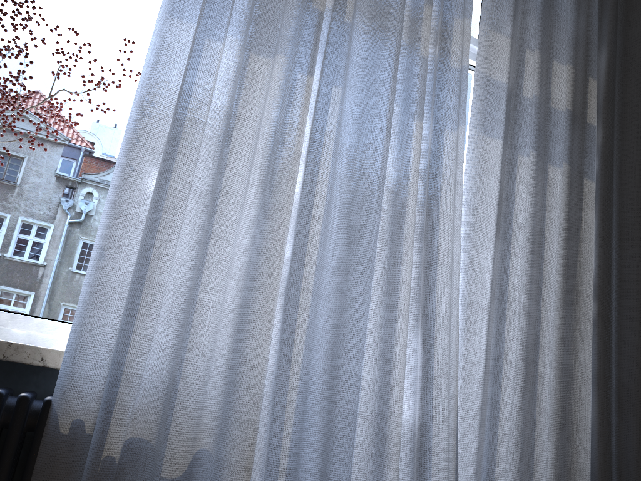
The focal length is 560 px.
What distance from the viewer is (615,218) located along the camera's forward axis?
1.69 m

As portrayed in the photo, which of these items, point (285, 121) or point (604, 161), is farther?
point (604, 161)

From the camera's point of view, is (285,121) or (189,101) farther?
(285,121)

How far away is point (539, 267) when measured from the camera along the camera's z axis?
1544mm

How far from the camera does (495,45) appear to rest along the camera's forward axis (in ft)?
5.49

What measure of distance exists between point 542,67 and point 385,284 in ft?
3.05

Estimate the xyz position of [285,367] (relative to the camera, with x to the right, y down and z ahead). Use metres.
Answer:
(-0.08, 0.25, 1.19)

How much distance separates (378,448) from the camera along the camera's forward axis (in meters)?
1.23

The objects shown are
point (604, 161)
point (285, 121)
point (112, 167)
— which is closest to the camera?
point (285, 121)

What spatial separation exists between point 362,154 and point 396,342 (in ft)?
1.55

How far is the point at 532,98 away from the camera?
165cm

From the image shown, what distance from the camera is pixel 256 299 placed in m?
1.21

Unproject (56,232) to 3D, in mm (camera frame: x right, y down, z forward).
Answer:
(-706, -46, 1481)

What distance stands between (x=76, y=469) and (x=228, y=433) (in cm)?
29

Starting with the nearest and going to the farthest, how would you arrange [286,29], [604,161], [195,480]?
[195,480], [286,29], [604,161]

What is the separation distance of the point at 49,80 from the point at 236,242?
783 millimetres

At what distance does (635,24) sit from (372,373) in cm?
158

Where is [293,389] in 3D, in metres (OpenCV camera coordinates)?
(-0.06, 0.30, 1.19)

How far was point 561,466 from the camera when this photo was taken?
1468 mm

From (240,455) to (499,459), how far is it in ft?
2.14

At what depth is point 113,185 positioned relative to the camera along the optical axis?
46.9 inches

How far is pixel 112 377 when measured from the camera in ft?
3.51

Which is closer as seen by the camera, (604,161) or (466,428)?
(466,428)
